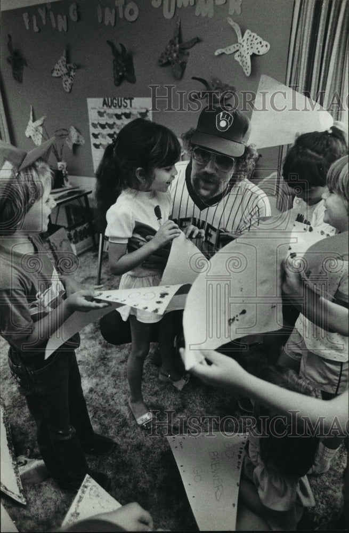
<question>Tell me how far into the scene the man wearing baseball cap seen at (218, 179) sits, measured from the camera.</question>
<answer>1.66 m</answer>
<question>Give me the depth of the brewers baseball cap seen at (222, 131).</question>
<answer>1.64 m</answer>
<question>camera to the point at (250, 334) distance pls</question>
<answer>1.67 m</answer>
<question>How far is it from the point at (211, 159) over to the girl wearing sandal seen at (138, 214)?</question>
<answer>0.34 m</answer>
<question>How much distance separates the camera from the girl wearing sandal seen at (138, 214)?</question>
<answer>1.65 m</answer>
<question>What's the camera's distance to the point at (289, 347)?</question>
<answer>1.72 m</answer>
